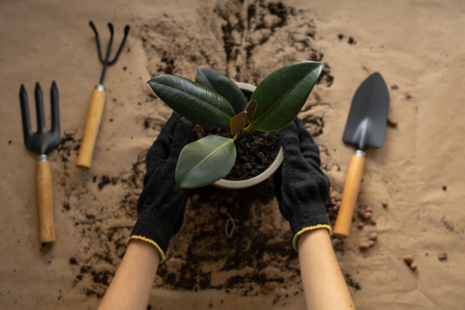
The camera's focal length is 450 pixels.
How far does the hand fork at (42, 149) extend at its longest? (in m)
0.241 m

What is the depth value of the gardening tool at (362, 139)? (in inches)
26.9 in

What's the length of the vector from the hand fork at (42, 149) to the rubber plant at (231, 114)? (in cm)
33.6 cm

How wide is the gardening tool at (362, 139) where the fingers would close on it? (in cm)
6.1 cm

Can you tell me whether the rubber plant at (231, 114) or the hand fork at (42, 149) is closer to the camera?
The rubber plant

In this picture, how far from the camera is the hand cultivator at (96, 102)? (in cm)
68.5 cm

